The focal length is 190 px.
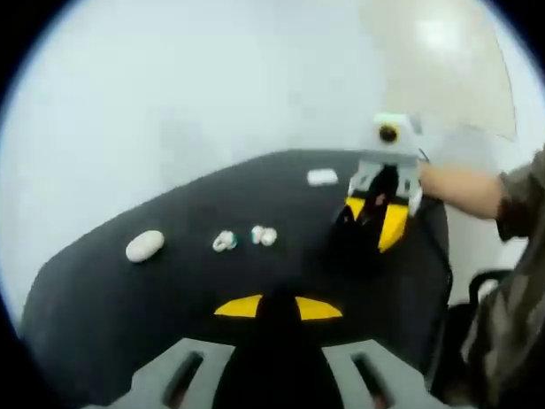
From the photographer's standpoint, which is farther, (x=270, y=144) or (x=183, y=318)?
(x=270, y=144)

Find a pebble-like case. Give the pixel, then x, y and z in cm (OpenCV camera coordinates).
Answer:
(145, 245), at (-16.5, 5.1, 19.8)

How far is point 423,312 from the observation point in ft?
0.28

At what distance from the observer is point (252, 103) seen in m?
0.73

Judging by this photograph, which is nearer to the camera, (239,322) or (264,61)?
(239,322)

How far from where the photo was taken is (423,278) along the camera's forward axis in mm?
113

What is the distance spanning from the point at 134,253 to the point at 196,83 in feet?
2.05

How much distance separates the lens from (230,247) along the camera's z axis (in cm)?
20.6

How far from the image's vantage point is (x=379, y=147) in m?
0.20

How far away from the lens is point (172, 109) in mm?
509

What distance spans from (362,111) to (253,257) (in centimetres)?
67.8

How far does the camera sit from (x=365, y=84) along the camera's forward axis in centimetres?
52.7

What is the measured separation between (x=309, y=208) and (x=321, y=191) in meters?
0.07

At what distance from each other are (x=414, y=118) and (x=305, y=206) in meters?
0.20

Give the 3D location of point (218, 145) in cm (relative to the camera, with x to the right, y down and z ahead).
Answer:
(-20.8, -22.5, 67.2)

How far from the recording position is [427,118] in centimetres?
42.7

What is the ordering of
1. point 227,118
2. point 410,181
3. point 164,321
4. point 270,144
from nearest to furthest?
1. point 164,321
2. point 410,181
3. point 227,118
4. point 270,144

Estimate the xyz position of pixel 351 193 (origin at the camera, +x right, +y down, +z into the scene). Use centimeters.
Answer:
(8.7, -1.3, 19.4)
